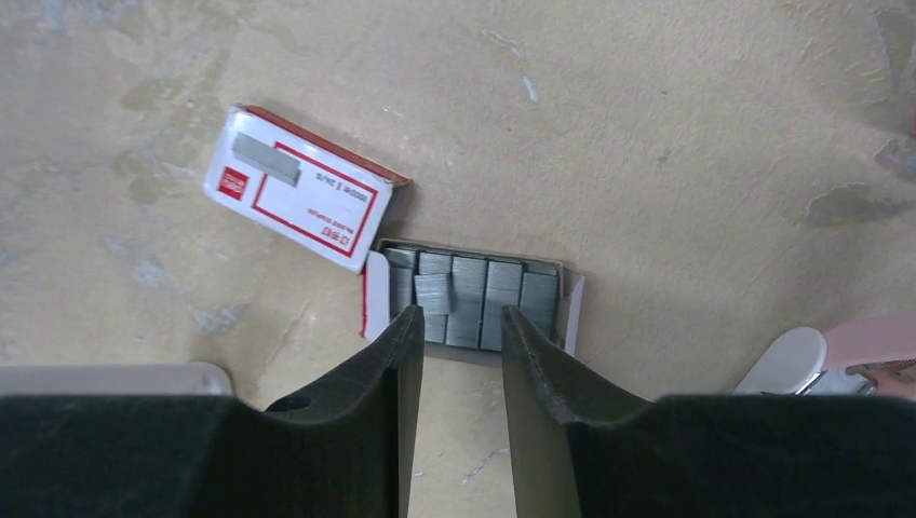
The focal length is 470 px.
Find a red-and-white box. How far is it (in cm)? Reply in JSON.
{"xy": [287, 178], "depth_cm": 17.0}
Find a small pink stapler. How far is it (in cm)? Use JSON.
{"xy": [857, 358], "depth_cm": 13.5}
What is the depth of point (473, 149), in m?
0.174
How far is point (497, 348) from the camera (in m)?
0.177
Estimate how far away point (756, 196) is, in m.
0.163
